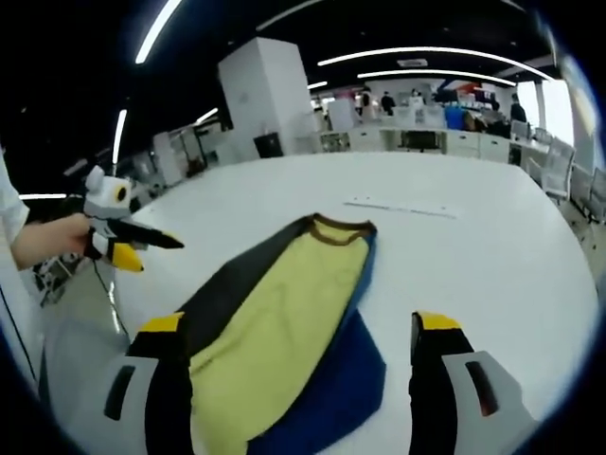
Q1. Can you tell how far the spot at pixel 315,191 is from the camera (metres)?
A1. Around 0.640 m.

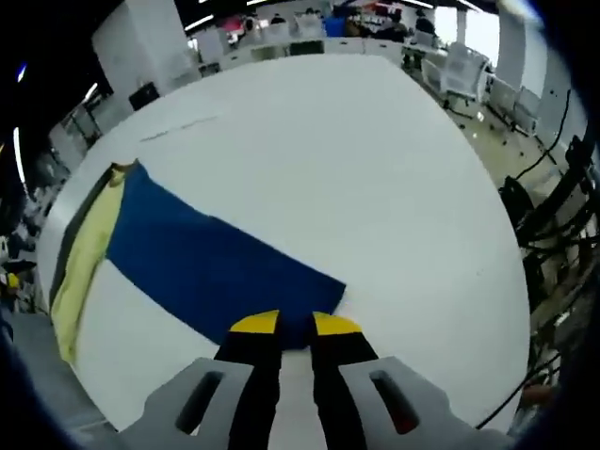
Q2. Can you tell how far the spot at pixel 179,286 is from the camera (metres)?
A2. Around 0.149 m.

